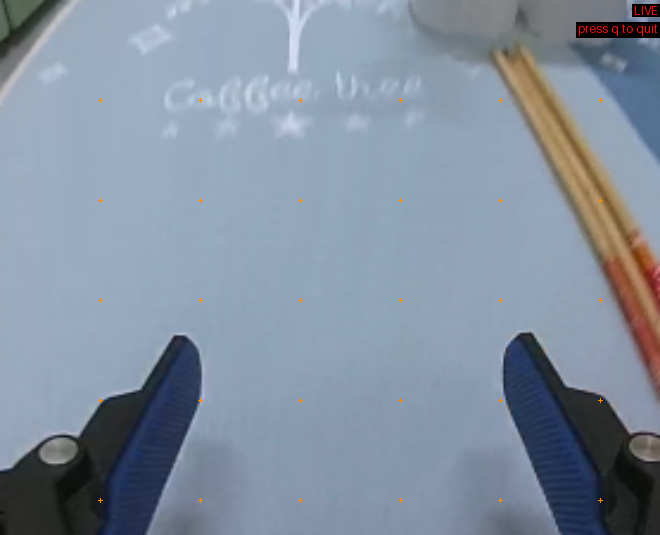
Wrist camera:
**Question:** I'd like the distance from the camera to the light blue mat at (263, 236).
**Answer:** 20cm

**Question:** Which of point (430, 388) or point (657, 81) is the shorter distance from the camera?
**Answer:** point (430, 388)

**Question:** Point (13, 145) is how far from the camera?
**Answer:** 23cm

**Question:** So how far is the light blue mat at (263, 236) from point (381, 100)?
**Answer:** 10cm

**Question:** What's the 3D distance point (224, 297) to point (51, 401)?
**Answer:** 7cm

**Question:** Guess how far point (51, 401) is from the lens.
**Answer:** 15cm

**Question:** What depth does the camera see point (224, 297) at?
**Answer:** 18cm

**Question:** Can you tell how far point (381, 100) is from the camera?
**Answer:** 25cm

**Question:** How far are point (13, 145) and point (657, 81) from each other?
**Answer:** 37cm

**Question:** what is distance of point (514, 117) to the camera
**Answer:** 24cm

